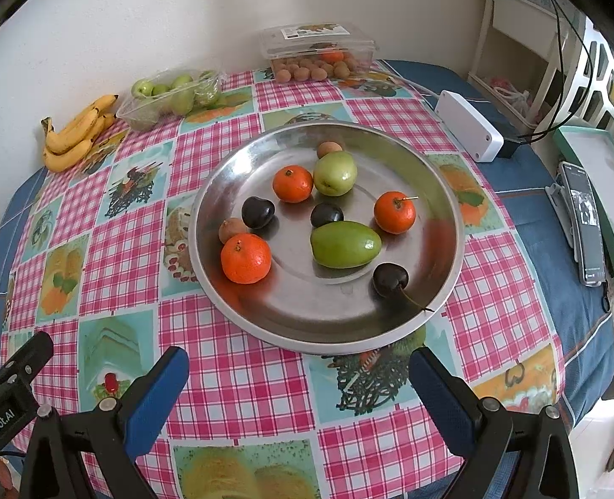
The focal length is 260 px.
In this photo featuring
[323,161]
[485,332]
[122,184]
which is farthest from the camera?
[122,184]

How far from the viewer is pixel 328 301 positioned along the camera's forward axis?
20.1cm

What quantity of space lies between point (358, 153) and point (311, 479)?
307 millimetres

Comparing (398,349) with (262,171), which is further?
(262,171)

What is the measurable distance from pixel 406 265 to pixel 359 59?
35.3 cm

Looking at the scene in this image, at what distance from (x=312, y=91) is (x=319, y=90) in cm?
1.0

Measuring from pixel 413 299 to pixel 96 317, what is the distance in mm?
308

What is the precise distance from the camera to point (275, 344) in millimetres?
157

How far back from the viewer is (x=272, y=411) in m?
0.161

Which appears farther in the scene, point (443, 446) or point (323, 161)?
point (323, 161)

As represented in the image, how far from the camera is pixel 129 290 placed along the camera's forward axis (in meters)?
0.216

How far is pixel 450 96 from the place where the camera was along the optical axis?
0.281m

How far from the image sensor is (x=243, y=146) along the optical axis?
249 millimetres

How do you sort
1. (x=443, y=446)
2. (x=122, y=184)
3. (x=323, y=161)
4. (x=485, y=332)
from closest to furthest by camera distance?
(x=443, y=446)
(x=485, y=332)
(x=323, y=161)
(x=122, y=184)

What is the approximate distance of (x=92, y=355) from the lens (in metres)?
0.181

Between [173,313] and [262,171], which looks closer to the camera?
[173,313]

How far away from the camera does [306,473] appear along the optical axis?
5.28 inches

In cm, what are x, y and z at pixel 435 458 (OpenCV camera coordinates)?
(10.0, 15.3, 12.9)

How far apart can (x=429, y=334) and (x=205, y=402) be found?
186 millimetres

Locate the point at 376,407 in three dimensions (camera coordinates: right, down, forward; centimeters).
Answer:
(5.2, 11.3, 15.8)

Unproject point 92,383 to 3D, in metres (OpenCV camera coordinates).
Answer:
(-0.216, 0.128, 0.167)

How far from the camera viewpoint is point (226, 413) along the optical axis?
16.1 centimetres

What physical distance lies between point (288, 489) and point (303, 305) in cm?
14.8
